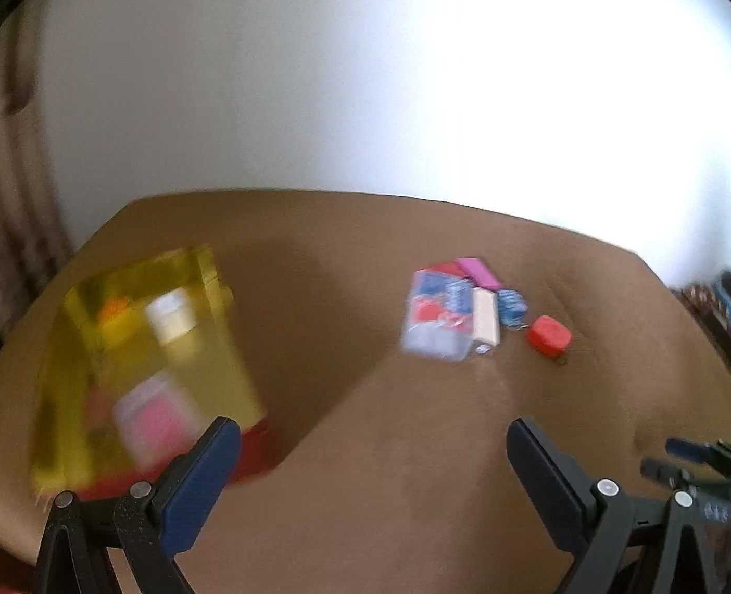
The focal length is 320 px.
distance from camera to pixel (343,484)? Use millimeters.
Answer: 226 mm
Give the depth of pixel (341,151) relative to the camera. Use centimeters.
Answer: 52.1 cm
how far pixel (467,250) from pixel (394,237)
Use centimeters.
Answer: 11.0 cm
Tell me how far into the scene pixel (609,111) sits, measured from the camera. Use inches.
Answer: 16.1 in
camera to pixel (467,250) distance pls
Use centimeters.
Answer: 46.0 cm
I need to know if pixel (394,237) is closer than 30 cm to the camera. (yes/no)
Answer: no
